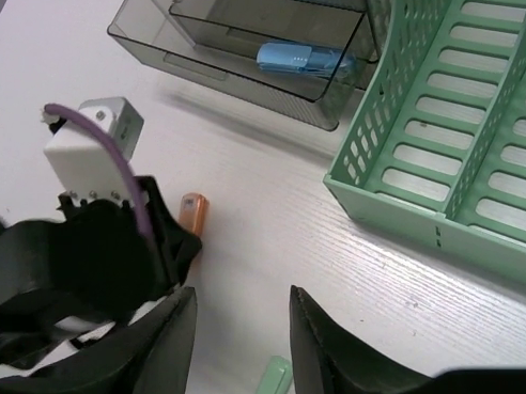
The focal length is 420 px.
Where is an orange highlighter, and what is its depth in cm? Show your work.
Position in the image: (194, 204)
Edge pixels: (180, 211), (206, 217)
Size in pixels = sqrt((206 - 180)^2 + (217 - 211)^2) = 27 px
True size ≈ 2.8 cm
Depth = focal length * true size / size in pixels = 420 * 2.8 / 27 = 43.6 cm
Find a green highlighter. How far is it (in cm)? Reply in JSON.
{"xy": [277, 377], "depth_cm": 35.5}
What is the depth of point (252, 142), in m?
0.431
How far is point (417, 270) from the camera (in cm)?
34.1
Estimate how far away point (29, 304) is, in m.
0.196
